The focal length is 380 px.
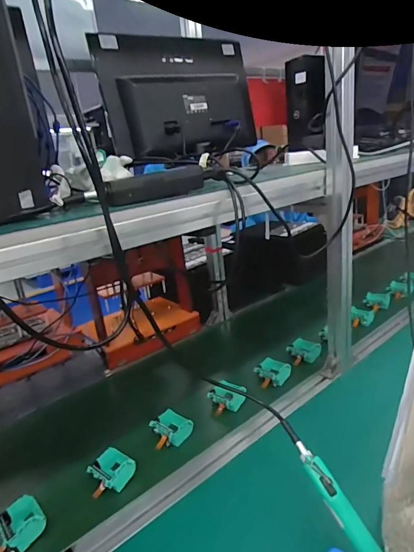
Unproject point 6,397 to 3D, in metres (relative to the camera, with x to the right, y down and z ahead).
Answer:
(-0.489, 0.295, 0.920)

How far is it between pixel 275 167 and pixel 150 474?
0.84m

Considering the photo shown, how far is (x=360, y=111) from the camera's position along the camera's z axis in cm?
116.4

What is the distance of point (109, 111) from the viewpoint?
83.2 centimetres

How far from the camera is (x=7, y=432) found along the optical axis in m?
0.90

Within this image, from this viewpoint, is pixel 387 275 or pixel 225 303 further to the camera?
pixel 387 275

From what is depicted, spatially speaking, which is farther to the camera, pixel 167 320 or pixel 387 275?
pixel 387 275

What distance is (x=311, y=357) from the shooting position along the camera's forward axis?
1.01 m

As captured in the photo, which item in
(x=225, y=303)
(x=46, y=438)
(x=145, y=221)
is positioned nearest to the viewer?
(x=145, y=221)

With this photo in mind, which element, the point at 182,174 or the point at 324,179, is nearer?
the point at 182,174

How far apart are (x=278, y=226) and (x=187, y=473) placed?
111.3cm

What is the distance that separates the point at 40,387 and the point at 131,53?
834 mm

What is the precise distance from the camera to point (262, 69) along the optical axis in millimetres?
1233

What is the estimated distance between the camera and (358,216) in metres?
2.02

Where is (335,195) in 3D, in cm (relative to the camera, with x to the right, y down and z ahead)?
(27.3, -17.2, 80.6)

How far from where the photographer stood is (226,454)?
729 millimetres

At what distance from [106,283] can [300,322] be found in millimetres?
733

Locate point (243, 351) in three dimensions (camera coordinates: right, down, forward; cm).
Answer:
(12.6, 26.4, 131.7)

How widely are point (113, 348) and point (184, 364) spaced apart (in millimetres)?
220

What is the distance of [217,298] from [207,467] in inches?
25.09

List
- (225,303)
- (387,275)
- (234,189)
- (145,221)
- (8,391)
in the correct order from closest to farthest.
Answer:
(145,221), (234,189), (8,391), (225,303), (387,275)

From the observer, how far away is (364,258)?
201.2cm

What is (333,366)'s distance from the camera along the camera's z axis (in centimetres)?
94.8
